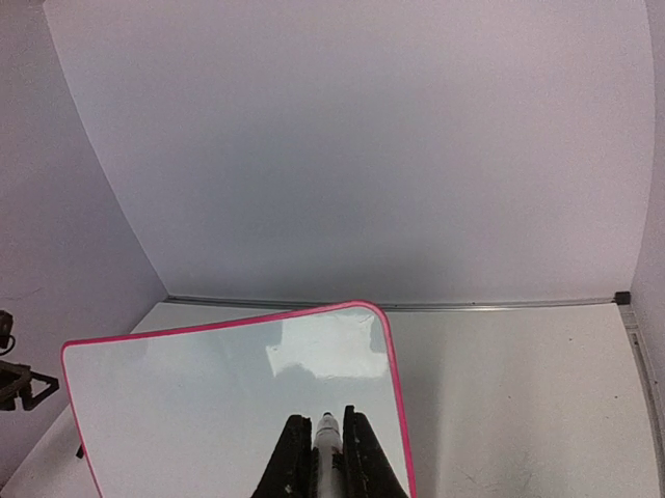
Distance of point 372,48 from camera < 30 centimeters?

no

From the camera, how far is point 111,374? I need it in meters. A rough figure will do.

0.35 meters

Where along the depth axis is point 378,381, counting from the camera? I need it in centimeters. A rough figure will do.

28 centimeters

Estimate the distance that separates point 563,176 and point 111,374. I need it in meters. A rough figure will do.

0.66 meters

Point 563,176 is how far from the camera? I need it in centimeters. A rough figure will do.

44 centimeters

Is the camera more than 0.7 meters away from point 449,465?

no

